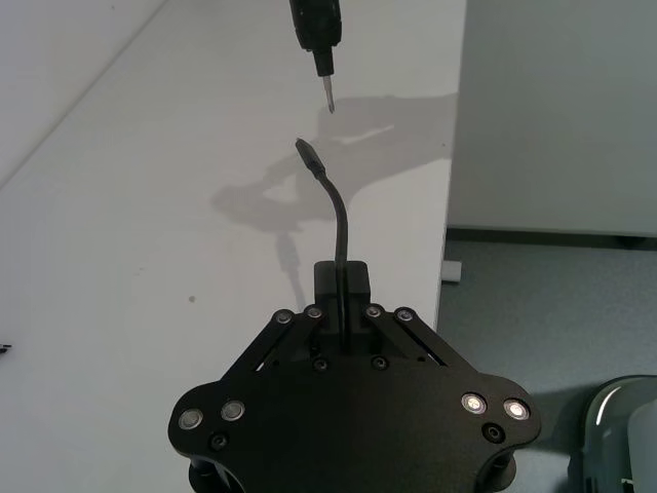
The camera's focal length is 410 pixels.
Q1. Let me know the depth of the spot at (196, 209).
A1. 37 cm

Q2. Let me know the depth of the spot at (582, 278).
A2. 103 cm

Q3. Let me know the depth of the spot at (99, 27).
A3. 58 cm

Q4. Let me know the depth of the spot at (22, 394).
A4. 28 cm

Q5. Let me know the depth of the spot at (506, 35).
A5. 71 cm

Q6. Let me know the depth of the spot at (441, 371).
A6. 11 cm

